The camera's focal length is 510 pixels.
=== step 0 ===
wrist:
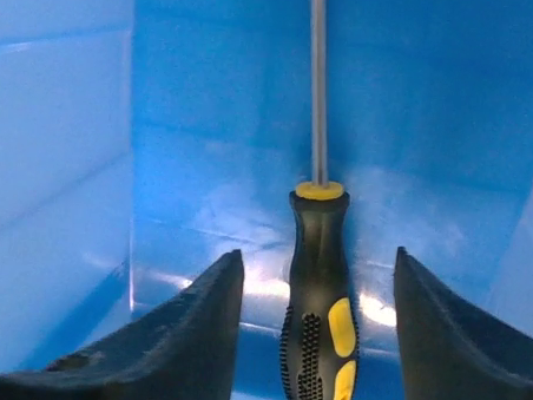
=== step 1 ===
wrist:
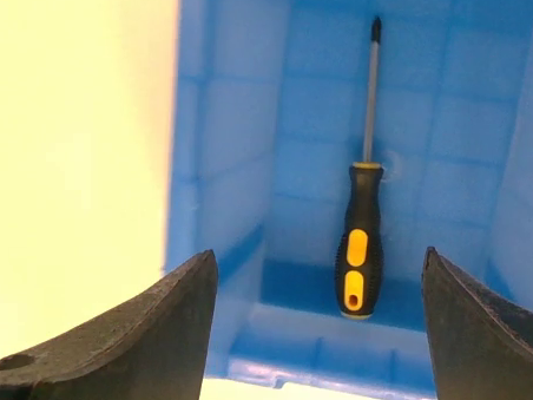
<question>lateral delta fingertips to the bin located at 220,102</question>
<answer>0.038 meters to the left.</answer>
